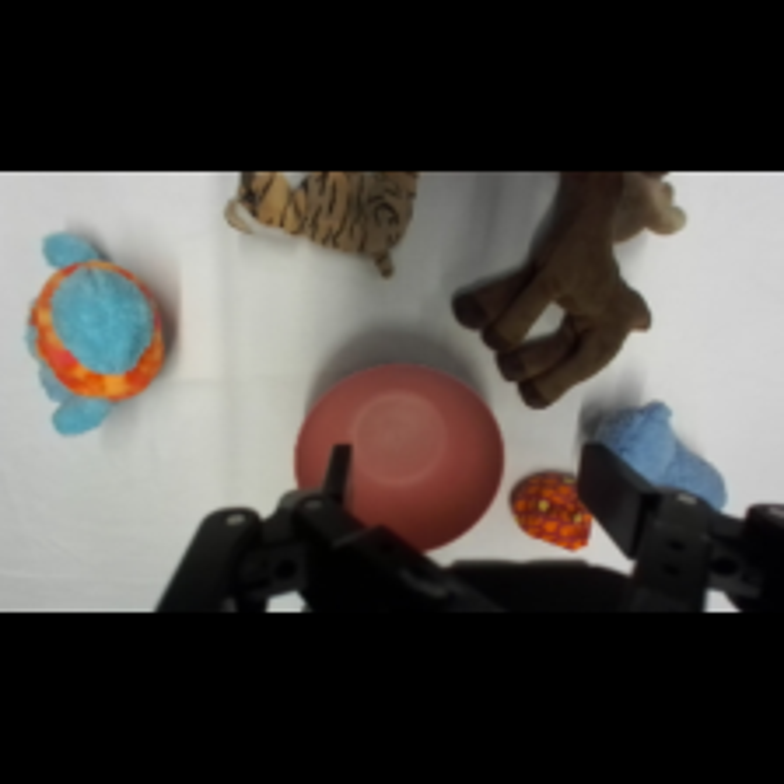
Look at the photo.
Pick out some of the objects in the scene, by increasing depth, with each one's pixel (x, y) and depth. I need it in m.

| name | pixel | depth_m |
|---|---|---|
| blue orange plush turtle | [96, 337] | 0.296 |
| tiger plush toy | [348, 211] | 0.301 |
| brown plush moose | [572, 264] | 0.318 |
| blue plush toy | [645, 439] | 0.342 |
| red bowl | [428, 453] | 0.416 |

